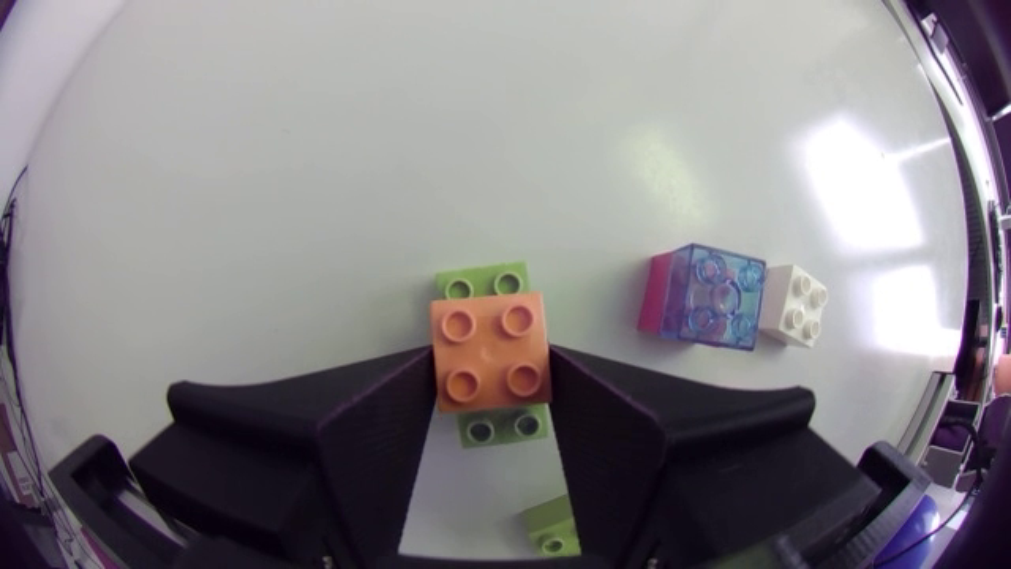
In image coordinates where x increases rightward, what sign, negative or positive, does the horizontal displacement from the small white brick located at (793, 305) to the small orange brick located at (493, 348) have? negative
To turn away from the small white brick located at (793, 305), should the wrist camera pan left or right? left
